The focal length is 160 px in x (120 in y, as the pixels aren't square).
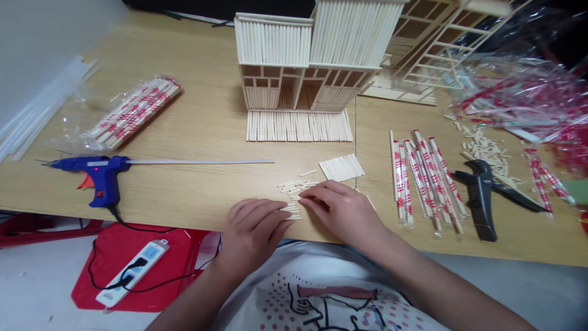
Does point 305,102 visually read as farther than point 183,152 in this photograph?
Yes

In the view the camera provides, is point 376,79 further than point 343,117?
Yes

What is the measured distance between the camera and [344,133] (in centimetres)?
33.4

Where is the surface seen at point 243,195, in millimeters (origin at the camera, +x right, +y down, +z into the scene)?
(-88, 70, 259)

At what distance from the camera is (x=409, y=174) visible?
33.6 cm

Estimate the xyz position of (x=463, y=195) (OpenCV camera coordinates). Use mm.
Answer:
(329, 79, 351)

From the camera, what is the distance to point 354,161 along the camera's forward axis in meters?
0.32

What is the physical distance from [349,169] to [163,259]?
0.61m

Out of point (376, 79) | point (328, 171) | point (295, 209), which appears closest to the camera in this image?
point (295, 209)

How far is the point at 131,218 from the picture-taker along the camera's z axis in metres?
0.21

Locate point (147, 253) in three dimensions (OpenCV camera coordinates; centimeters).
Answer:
(-40.5, 32.5, 37.4)

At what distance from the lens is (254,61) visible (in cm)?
20.7

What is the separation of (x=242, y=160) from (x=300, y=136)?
0.13m

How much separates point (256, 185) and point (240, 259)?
0.14 metres

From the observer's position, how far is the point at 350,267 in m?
0.28

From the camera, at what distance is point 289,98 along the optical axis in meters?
0.34

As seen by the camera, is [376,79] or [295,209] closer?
[295,209]

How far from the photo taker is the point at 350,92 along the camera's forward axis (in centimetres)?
29.0

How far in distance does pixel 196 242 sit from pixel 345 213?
1.600ft

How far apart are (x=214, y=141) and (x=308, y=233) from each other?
276 mm

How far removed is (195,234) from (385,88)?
28.94 inches

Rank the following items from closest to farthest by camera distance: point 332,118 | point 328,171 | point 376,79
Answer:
1. point 328,171
2. point 332,118
3. point 376,79

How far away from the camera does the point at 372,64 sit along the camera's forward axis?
23.9 cm
